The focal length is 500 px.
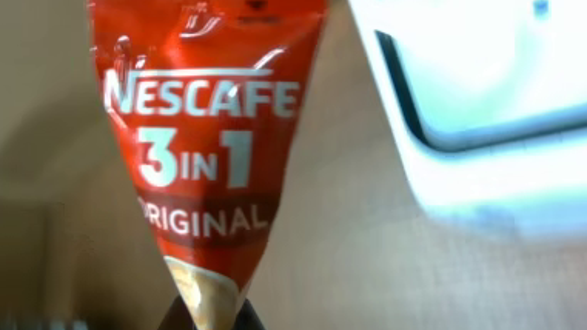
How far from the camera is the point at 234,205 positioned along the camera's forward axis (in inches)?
2.81

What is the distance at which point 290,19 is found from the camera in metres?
0.072

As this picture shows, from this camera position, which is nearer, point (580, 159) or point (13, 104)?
point (580, 159)

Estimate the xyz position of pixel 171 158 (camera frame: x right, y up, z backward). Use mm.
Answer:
(-17, 1, -69)

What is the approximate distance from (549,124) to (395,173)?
122mm

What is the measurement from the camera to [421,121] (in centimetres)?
18.4

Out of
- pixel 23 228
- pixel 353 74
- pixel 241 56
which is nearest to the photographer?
pixel 241 56

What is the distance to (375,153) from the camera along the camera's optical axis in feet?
0.940

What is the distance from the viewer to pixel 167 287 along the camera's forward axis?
0.448 m

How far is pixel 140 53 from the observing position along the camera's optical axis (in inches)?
2.78

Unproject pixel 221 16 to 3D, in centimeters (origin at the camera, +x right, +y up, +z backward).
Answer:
(-1.1, 2.2, -7.1)

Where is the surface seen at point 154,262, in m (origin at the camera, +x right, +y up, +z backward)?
(-0.133, -0.094, -0.470)

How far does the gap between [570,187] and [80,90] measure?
1.165 ft

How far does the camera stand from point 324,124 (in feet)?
1.041

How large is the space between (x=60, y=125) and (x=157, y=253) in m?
0.158

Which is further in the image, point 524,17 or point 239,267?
point 524,17

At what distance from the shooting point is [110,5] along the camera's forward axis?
0.233 ft

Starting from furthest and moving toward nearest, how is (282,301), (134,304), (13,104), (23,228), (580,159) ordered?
1. (23,228)
2. (134,304)
3. (13,104)
4. (282,301)
5. (580,159)

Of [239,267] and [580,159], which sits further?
[580,159]

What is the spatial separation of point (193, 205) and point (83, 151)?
0.529 m

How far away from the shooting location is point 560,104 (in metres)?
0.153

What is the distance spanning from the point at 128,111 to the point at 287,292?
0.274m
